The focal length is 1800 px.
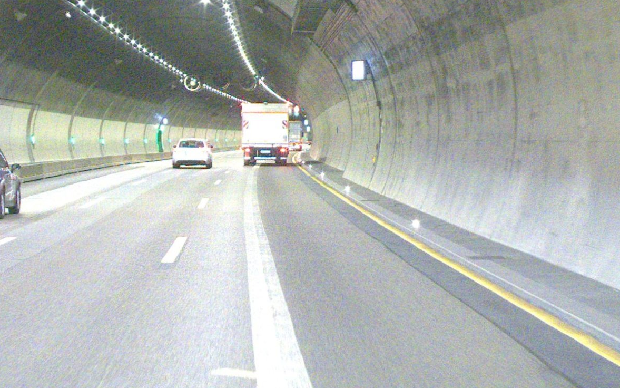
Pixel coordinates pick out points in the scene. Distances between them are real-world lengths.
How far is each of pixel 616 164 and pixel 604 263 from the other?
124cm

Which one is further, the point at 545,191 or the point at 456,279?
the point at 545,191

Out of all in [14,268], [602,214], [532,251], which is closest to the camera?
[602,214]

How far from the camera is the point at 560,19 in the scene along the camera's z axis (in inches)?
857

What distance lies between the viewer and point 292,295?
59.1ft

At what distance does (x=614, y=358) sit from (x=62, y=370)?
389 cm

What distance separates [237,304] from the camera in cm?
1690

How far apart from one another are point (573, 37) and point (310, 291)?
518 centimetres

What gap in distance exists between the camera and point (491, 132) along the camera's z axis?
29692 millimetres

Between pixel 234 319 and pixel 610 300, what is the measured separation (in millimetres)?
3524

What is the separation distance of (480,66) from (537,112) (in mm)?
5413

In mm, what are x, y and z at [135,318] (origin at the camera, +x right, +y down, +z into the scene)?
(-1500, 1060, 15465)

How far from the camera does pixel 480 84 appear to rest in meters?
30.5

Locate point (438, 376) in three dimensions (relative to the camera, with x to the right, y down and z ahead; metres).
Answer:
(0.84, 1.18, 11.87)

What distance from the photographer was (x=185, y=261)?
74.0 ft

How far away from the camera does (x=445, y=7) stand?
103ft

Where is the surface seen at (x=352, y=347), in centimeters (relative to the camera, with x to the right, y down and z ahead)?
(32, 115, 1367)

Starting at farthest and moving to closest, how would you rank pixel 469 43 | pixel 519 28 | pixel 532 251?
pixel 469 43 > pixel 519 28 > pixel 532 251

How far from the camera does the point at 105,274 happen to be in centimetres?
2036

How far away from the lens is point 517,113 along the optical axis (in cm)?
2664

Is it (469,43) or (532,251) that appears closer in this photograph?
(532,251)

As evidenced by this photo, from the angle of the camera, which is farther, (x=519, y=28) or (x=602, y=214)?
(x=519, y=28)

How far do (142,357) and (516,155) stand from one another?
47.3ft
